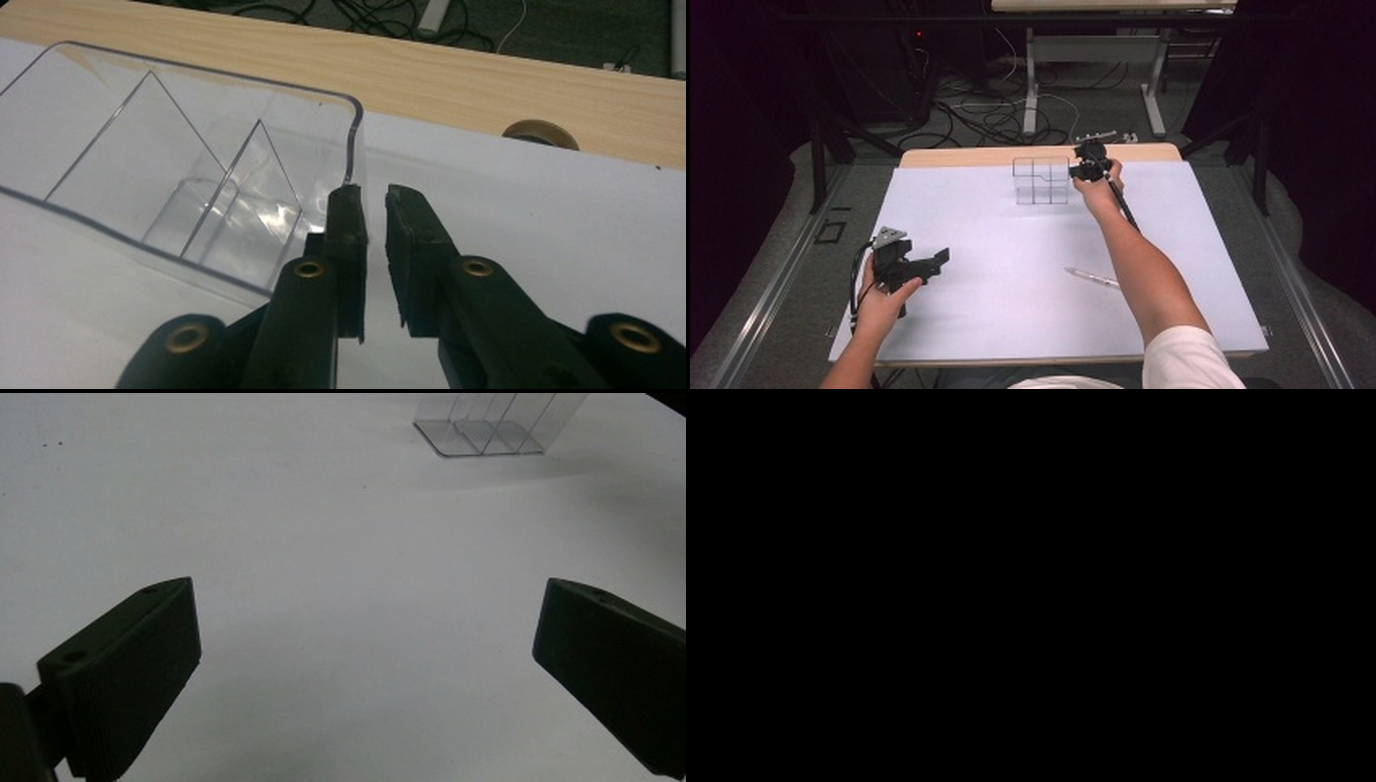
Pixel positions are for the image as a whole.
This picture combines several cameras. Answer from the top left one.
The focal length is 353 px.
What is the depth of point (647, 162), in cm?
22.0
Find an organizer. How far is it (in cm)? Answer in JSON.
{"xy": [162, 153], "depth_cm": 23.5}
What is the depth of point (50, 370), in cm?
17.6
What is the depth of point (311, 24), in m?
1.221
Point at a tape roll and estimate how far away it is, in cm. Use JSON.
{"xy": [541, 135], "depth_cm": 23.9}
